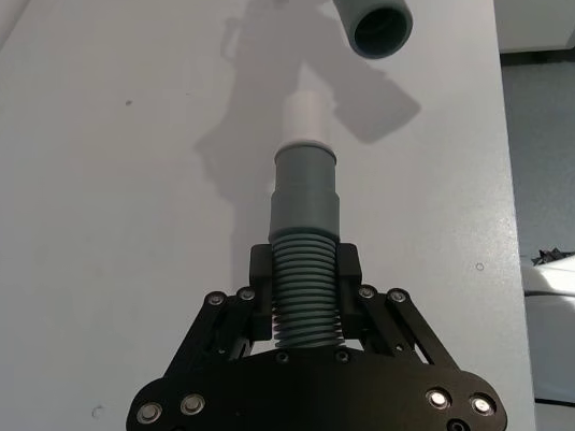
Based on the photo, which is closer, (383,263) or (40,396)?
(40,396)

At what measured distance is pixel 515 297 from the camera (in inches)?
10.49

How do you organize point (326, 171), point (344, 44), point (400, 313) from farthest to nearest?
point (344, 44), point (326, 171), point (400, 313)

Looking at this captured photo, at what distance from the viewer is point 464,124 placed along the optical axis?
34.2 cm

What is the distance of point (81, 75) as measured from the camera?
1.205 ft

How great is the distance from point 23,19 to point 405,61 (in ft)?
1.22

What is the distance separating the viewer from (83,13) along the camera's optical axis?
0.42 meters

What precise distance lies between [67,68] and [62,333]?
0.809 ft

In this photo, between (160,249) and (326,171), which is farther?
(160,249)

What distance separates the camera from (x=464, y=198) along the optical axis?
0.30m

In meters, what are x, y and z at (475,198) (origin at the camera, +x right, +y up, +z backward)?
(0.136, 0.012, -0.305)

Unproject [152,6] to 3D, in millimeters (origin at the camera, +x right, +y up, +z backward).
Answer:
(-139, 214, -428)

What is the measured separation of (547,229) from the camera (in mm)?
929

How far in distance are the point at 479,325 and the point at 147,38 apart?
373 mm

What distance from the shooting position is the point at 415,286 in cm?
26.7

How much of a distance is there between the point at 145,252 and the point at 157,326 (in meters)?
0.05

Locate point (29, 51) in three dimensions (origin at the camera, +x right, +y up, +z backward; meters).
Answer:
(-0.238, 0.152, -0.385)

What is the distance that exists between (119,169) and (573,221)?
99.1 cm

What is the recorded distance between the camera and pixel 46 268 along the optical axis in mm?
267

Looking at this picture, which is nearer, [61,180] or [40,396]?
[40,396]

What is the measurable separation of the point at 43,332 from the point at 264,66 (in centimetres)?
27.3

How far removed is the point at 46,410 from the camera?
223 mm

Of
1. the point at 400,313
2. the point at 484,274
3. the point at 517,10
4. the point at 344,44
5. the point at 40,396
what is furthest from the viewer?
the point at 517,10
